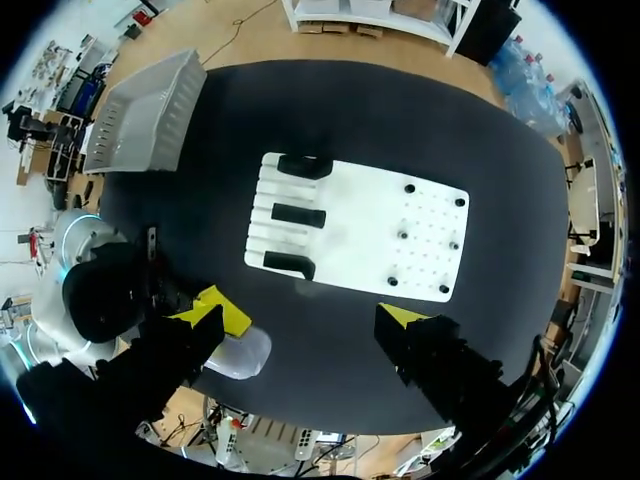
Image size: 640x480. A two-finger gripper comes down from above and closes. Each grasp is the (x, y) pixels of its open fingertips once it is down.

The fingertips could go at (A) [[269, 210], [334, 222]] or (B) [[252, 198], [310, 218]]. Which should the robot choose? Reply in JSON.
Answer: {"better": "A", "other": "finger_hits_object"}

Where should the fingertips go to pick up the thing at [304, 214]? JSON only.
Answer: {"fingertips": [[297, 232], [304, 199]]}

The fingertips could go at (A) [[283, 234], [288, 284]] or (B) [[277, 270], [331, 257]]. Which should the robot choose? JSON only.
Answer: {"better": "A", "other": "slips"}

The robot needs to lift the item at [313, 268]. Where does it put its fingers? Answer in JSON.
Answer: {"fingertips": [[289, 277], [295, 245]]}

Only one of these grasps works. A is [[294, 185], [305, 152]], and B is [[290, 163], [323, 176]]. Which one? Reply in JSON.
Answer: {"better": "A", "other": "too_narrow"}

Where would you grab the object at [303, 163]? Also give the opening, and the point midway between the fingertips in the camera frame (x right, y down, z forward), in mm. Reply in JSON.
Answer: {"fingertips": [[303, 187], [310, 152]], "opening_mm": 46, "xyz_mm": [-1, -79, 256]}

